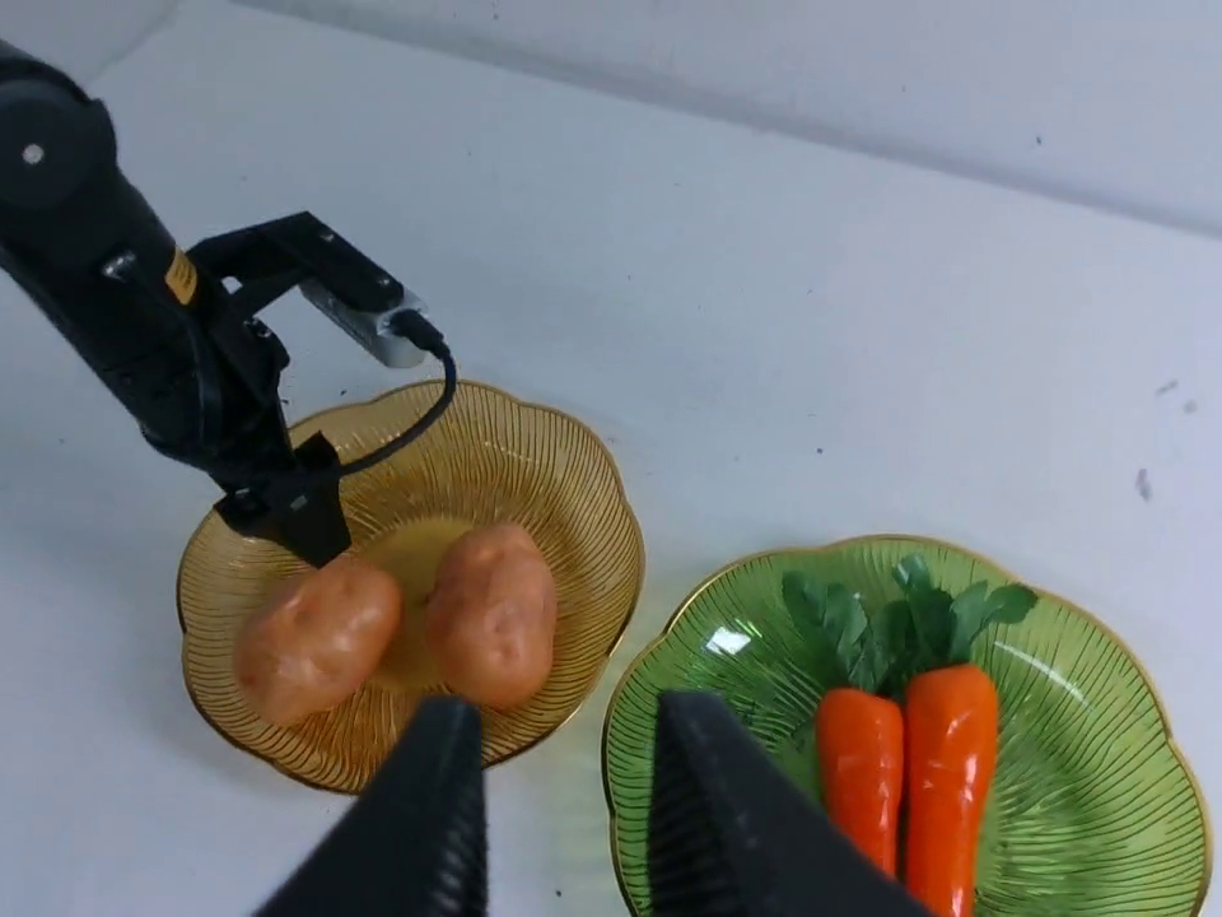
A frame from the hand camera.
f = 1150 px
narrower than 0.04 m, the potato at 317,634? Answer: No
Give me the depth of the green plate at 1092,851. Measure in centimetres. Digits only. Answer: 49.1
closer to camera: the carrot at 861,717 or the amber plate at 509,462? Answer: carrot
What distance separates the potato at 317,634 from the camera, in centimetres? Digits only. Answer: 53.4
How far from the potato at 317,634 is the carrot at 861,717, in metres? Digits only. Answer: 0.241
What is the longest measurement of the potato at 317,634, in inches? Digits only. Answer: 3.4
